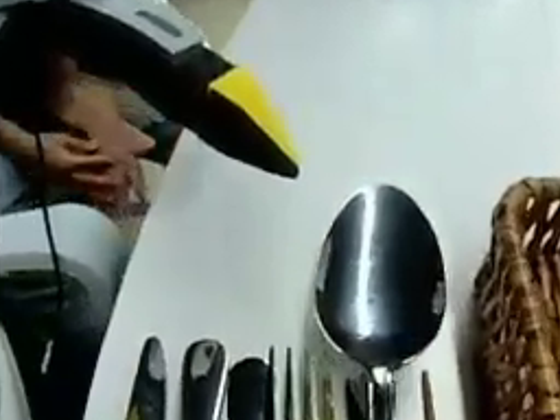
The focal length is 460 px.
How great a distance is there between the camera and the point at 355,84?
31.2 centimetres

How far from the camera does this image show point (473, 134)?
0.26 metres

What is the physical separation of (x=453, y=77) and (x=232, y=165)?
0.17m

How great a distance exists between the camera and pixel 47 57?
19.2 centimetres

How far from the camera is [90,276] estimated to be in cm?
35.2

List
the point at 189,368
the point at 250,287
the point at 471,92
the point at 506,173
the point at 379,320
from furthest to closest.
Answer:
1. the point at 471,92
2. the point at 506,173
3. the point at 250,287
4. the point at 189,368
5. the point at 379,320

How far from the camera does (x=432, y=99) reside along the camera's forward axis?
0.29 metres

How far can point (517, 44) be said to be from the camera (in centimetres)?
35.1

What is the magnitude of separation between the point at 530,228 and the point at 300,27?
29.0cm

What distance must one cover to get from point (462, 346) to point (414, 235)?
0.05 metres

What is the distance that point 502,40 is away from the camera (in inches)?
14.06

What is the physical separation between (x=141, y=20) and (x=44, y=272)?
0.26 metres

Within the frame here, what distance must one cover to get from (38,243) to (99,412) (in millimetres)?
236

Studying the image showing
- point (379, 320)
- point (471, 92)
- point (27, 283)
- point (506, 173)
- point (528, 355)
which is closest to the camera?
point (528, 355)

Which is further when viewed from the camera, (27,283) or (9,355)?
(27,283)

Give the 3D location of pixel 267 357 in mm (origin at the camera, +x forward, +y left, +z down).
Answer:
(175, 6, 57)

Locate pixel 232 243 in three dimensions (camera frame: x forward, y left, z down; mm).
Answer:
(218, 22, 16)

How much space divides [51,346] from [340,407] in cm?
27.0

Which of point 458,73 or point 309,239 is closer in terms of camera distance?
point 309,239

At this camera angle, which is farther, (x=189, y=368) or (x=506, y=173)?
(x=506, y=173)

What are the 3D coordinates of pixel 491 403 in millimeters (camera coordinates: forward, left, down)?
(140, -72, 68)

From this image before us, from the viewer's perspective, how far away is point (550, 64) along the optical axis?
1.068ft

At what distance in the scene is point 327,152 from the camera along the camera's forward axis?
0.853ft
